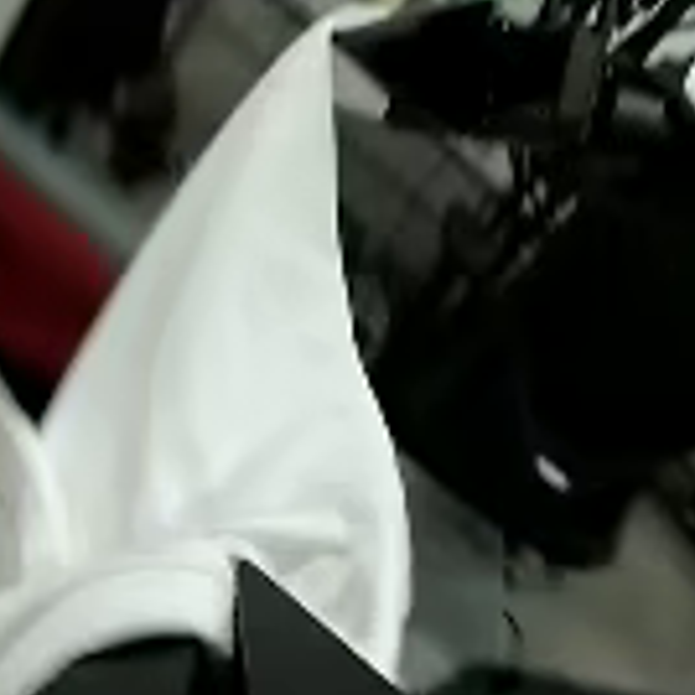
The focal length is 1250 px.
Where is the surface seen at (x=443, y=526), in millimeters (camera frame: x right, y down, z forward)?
(102, 190, 1333)

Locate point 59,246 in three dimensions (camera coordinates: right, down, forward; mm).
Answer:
(-251, -89, 1079)

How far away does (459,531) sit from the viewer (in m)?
1.348

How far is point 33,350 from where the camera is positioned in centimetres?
100.6

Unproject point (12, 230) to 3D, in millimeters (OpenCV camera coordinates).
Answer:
(-290, -103, 1070)

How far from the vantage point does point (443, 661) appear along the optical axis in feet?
3.766

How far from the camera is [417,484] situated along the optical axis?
137.1 centimetres

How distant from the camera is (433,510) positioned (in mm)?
1342

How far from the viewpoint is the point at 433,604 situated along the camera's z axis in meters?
1.208

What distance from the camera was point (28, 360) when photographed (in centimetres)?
100.5

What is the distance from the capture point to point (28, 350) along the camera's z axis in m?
1.005

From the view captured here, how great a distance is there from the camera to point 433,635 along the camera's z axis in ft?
3.834
